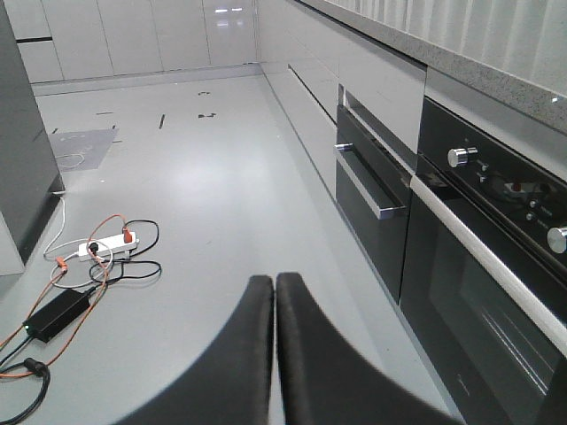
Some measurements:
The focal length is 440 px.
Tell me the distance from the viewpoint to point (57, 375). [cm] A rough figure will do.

122 centimetres

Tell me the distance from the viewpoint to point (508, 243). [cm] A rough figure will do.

66 centimetres

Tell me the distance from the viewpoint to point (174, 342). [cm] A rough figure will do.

130 centimetres

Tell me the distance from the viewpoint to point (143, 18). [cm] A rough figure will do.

352 centimetres

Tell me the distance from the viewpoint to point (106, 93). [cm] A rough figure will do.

367 centimetres

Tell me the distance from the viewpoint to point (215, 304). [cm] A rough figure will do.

143 centimetres

